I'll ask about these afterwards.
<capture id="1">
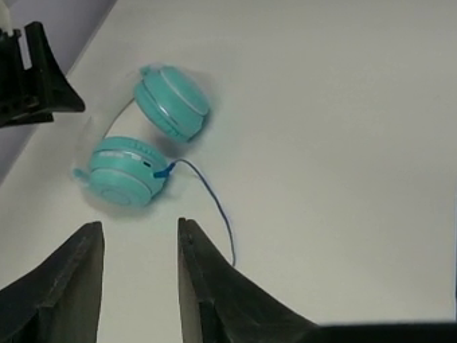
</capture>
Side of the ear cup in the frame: left.
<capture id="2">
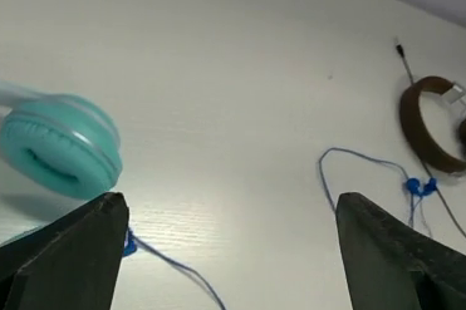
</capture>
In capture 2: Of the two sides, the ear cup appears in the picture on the left.
